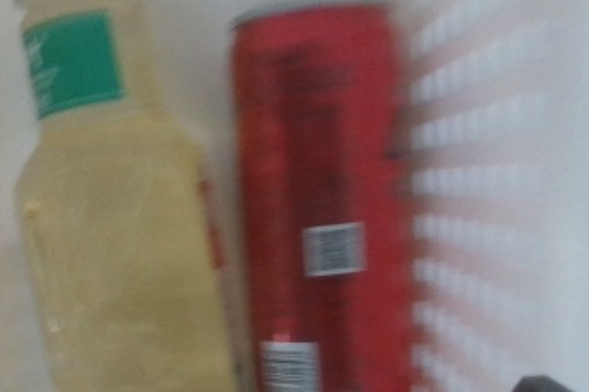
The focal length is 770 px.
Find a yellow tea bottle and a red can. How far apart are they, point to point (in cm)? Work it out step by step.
Yellow tea bottle: pixel (134, 317), depth: about 22.1 cm
Red can: pixel (326, 221), depth: about 23.0 cm
Offset across the image: about 6.2 cm
Depth offset = 23.0 - 22.1 = 0.9 cm
Straight-line distance = sqrt(offset across the image^2 + depth offset^2) = sqrt(6.2^2 + 0.9^2) = 6.3 cm
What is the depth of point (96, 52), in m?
0.219
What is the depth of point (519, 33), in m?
0.286
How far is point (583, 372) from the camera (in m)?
0.292
